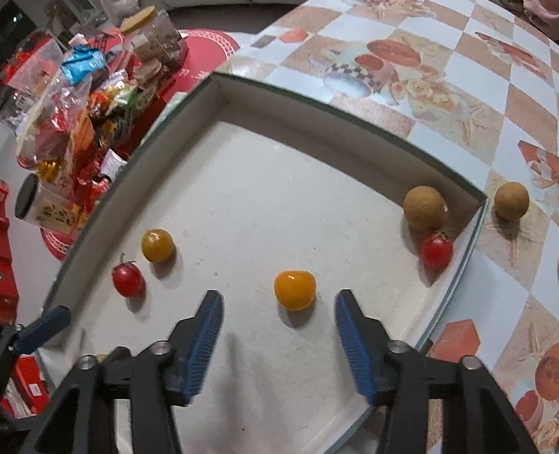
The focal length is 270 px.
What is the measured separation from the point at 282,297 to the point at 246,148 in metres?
0.112

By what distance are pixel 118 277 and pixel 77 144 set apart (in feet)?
1.467

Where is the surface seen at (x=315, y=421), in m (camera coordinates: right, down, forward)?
(0.020, 0.109, 0.119)

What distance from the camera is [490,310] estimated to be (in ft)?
0.386

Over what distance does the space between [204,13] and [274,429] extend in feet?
6.694

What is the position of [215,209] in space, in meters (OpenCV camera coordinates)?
(-0.043, -0.012, 0.174)

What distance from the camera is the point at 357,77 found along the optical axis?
190 millimetres

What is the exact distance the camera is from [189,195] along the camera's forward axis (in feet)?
0.602

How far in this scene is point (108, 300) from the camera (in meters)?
0.171

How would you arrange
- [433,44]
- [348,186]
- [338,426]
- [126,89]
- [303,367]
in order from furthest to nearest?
[126,89]
[433,44]
[348,186]
[303,367]
[338,426]

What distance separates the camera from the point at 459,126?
0.157 meters

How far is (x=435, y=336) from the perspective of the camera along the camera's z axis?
12.4 centimetres

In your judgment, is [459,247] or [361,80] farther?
[361,80]

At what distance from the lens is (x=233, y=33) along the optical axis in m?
1.136

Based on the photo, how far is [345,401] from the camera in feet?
0.393

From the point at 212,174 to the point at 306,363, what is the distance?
14.0 centimetres

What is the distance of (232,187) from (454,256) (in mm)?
144

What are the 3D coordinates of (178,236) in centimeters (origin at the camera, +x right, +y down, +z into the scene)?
(-7.0, 0.6, 17.4)

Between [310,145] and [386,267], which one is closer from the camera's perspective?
[386,267]

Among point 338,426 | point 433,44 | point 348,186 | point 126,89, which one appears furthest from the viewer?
point 126,89

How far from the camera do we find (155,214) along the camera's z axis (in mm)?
185

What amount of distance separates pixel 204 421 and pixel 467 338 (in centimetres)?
16.9

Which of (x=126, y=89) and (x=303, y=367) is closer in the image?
(x=303, y=367)
